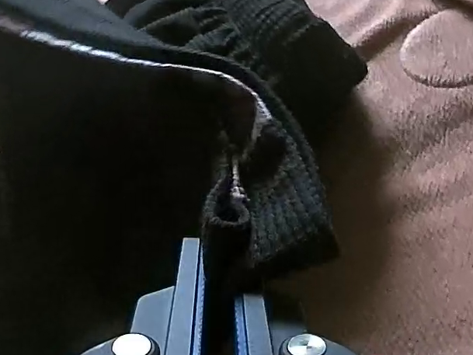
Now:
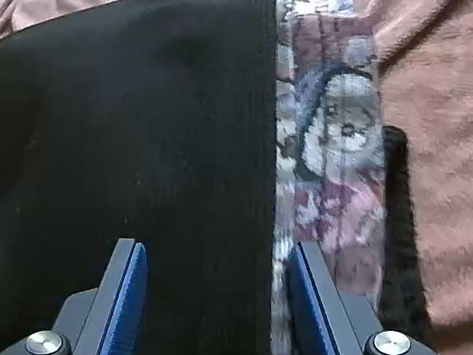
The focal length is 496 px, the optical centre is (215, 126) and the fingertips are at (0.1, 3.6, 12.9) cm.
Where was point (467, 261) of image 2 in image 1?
[359, 20]
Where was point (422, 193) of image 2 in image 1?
[318, 9]
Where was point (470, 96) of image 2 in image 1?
out of view
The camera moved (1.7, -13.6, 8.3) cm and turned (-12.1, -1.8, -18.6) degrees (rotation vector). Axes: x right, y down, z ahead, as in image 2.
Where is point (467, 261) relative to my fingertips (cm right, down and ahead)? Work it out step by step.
Same point in image 1: (359, 20)
Lens distortion: significant, but it mostly cancels in the depth
Without the rotation = (359, 20) rotated by (12.1, 1.8, 18.6) degrees = (431, -37)
Shift in y = -37 - 261 = -298 px
Pixels from centre = -37 - 126 = -163 px
Depth = (focal length · move down - pixels from centre · move ahead) / shift = (496 · (-13.6) - (-163) · 8.3) / (-298) = (-6745.6 - (-1352.9)) / (-298) = -5392.7 / (-298) = 18.1 cm
Right of the camera ≈ 10.5 cm
Down from the camera ≈ 5.6 cm
From the fingertips = (right, down, depth) - fingertips = (10.5, 5.6, 18.1) - (0.1, 3.6, 12.9) = (10.4, 2.0, 5.2) cm
If I closed now, would that point be between the fingertips? no
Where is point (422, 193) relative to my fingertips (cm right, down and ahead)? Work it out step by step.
Same point in image 1: (318, 9)
Lens distortion: significant, but it mostly cancels in the depth
Without the rotation = (318, 9) rotated by (12.1, 1.8, 18.6) degrees = (394, -63)
Shift in y = -63 - 193 = -256 px
Pixels from centre = -63 - 126 = -189 px
Depth = (focal length · move down - pixels from centre · move ahead) / shift = (496 · (-13.6) - (-189) · 8.3) / (-256) = (-6745.6 - (-1568.7)) / (-256) = -5176.9 / (-256) = 20.2 cm
Right of the camera ≈ 9.1 cm
Down from the camera ≈ 2.9 cm
From the fingertips = (right, down, depth) - fingertips = (9.1, 2.9, 20.2) - (0.1, 3.6, 12.9) = (9.0, -0.7, 7.3) cm
If I closed now, would that point be between the fingertips? no
